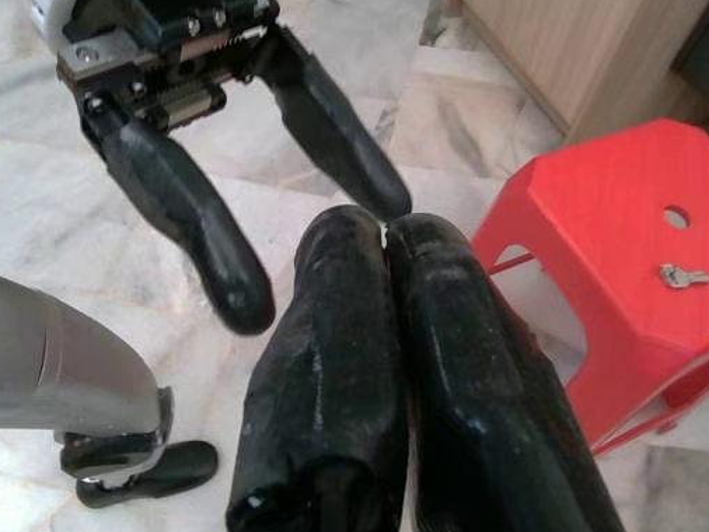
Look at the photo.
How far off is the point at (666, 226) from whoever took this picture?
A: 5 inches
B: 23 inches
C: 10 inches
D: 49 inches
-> B: 23 inches
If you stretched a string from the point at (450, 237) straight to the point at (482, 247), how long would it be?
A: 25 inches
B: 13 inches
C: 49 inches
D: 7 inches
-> A: 25 inches
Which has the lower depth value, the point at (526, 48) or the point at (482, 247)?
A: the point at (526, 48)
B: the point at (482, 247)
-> B: the point at (482, 247)
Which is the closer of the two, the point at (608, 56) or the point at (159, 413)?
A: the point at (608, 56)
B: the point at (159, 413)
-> B: the point at (159, 413)
